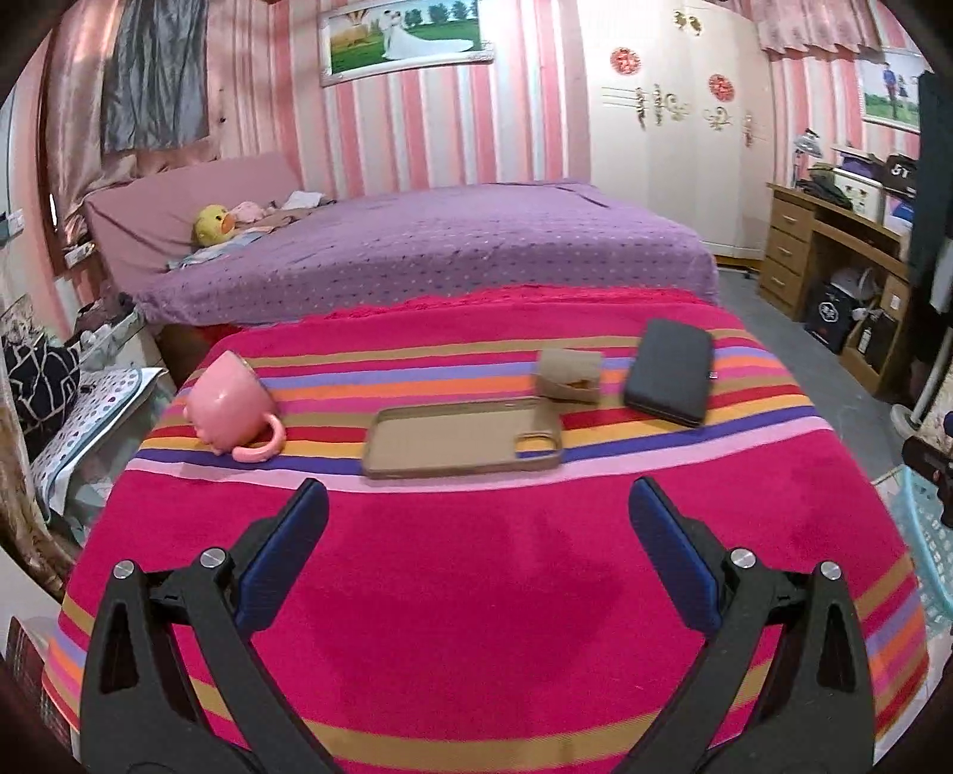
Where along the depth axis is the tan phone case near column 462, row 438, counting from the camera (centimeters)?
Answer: It's 27.8 cm away.
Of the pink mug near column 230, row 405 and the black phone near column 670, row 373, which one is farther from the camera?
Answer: The black phone is the farther one.
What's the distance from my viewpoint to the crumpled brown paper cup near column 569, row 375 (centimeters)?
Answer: Maybe 28.7 cm.
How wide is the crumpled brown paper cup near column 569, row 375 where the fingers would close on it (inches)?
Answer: It's about 2.1 in across.
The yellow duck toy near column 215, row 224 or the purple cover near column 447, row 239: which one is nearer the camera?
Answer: Going with the purple cover.
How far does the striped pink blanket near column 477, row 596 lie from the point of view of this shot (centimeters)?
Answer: 17.5 cm or so.
